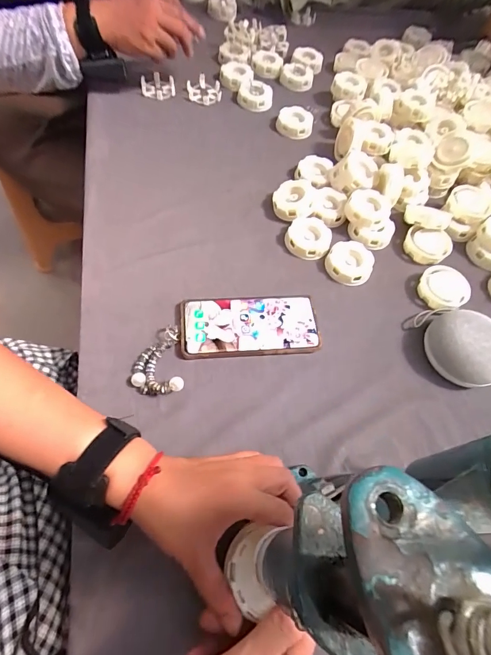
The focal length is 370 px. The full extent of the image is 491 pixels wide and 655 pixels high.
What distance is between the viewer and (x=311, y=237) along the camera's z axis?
0.528m

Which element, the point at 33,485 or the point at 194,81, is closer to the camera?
the point at 33,485

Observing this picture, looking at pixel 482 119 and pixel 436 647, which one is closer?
pixel 436 647

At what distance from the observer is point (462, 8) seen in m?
0.900

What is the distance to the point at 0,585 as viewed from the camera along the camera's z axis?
30.4cm

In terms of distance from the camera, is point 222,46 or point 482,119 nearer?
point 482,119

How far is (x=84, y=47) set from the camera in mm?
581

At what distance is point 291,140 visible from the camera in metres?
0.631

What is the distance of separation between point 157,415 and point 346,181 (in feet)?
1.386

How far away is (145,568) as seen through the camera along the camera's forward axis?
32.6 centimetres

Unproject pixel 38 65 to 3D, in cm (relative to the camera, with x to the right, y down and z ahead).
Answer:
(-32.4, -40.8, 57.8)

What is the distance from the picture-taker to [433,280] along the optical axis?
0.508 metres

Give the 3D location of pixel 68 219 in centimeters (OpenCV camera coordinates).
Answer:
(-51.3, -31.4, 107.3)

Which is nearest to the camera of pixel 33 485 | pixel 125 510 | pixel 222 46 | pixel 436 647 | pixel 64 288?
pixel 436 647

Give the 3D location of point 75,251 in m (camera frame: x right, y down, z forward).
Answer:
(-0.552, -0.245, 1.198)

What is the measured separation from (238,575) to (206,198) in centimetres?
48.1

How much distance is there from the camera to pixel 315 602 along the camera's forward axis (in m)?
0.140

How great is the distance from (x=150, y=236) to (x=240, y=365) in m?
0.225

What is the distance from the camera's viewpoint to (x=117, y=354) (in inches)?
16.60

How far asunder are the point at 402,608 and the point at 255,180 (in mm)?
585

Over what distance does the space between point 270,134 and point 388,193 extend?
0.240m

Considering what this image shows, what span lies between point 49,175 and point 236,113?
402 millimetres

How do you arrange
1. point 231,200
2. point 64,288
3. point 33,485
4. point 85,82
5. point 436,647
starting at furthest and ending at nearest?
point 64,288, point 85,82, point 231,200, point 33,485, point 436,647
